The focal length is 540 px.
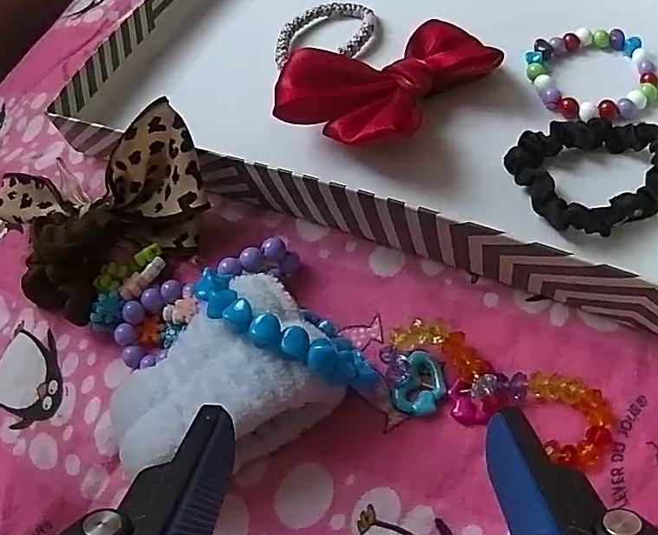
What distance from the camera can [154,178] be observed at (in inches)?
8.69

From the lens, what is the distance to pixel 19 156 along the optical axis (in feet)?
1.019

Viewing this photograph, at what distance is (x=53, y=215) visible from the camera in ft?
0.768

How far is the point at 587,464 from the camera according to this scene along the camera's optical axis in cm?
15.4

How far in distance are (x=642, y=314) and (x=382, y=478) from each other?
4.11 inches

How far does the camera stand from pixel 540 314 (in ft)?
0.603

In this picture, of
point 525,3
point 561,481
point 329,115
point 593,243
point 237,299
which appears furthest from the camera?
point 525,3

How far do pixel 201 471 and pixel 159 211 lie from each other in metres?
0.147

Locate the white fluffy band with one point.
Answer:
[209,388]

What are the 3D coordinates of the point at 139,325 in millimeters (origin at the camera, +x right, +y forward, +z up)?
(-80, 216, -24)

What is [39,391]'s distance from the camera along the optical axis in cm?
22.3

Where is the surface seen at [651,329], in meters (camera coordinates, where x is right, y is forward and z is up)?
(0.112, 0.162, -0.021)

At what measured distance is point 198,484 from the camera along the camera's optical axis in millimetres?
91

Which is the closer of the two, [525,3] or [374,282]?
[374,282]

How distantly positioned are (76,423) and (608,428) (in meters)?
0.212

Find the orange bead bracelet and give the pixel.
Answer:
[579, 399]

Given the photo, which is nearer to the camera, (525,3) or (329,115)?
(329,115)

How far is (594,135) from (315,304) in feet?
0.447

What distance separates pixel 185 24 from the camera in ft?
1.081
